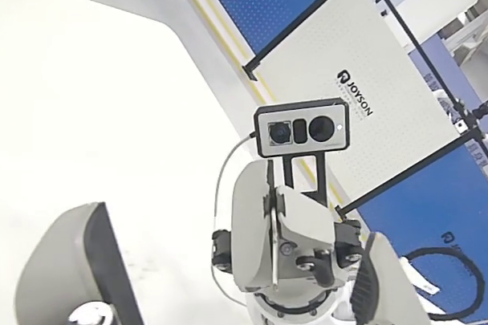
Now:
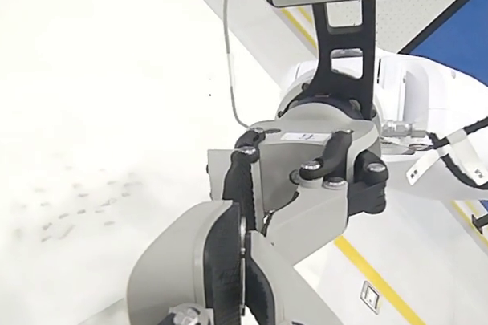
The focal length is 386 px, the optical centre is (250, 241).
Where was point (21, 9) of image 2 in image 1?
[85, 101]
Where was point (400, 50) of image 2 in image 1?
[379, 185]
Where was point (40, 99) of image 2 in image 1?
[86, 181]
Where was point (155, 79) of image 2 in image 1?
[181, 179]
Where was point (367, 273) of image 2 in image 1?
out of view
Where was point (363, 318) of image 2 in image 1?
out of view
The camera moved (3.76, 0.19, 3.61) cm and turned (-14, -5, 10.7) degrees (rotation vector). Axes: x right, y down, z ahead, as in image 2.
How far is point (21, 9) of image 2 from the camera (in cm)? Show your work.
In image 1: (85, 101)
Lens distortion: too large to triangulate
Depth: about 35.3 cm
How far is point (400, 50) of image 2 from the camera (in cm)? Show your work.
In image 1: (379, 185)
Lens distortion: small
Corrected for the turn = (379, 185) rotated by (14, 5, -10.7) degrees = (406, 50)
Shift in x = 406 - 400 = 6 px, too small to triangulate
Depth: about 266.1 cm
